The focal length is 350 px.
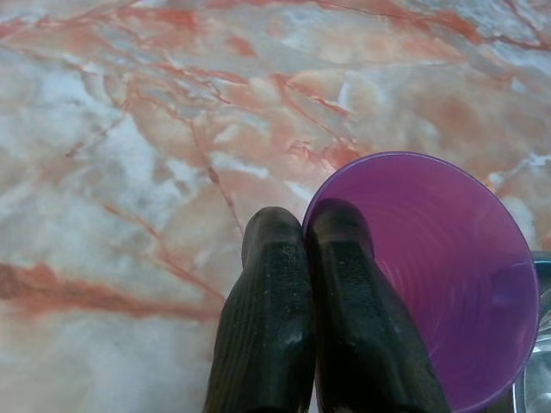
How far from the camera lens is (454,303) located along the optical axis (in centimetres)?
12.3

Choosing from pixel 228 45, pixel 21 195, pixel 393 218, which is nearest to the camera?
pixel 393 218

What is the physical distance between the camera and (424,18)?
34.7cm

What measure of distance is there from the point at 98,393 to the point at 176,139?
13.6 centimetres

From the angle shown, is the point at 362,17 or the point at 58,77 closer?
the point at 58,77

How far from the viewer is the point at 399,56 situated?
0.303 meters

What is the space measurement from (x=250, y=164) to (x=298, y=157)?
0.107 ft

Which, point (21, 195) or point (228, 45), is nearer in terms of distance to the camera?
point (21, 195)

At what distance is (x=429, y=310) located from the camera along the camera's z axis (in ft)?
0.427

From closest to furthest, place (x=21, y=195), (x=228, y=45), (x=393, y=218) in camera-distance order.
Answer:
(x=393, y=218) < (x=21, y=195) < (x=228, y=45)

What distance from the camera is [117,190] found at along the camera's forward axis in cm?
18.5

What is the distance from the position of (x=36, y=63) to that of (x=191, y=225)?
0.149 metres

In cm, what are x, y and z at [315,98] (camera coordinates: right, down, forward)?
(2.9, -8.0, 25.4)

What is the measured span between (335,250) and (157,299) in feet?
0.389

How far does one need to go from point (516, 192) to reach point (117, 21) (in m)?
0.316

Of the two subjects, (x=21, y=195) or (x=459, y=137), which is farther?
(x=459, y=137)

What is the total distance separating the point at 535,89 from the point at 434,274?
0.986 ft

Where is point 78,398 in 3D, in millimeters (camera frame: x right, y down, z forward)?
(-79, 77, 139)

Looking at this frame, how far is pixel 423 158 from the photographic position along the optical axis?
4.31 inches

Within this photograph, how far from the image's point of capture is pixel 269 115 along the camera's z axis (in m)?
0.236

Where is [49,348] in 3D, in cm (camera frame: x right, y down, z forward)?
(-9.5, 5.9, 14.5)

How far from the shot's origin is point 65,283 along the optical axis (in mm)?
158

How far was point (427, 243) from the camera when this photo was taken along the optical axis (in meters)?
0.131
